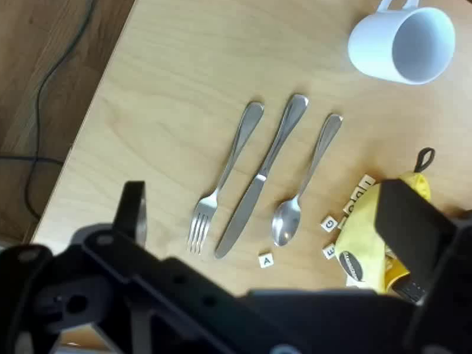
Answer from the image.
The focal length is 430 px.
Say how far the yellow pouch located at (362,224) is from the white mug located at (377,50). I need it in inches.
9.7in.
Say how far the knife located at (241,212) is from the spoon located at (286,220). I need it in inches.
2.5in.
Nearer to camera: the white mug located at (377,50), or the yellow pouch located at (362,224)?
The white mug.
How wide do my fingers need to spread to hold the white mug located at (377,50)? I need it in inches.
4.3in.
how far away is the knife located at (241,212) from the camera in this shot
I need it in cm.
58.6cm.
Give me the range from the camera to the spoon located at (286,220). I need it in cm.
59.1cm.
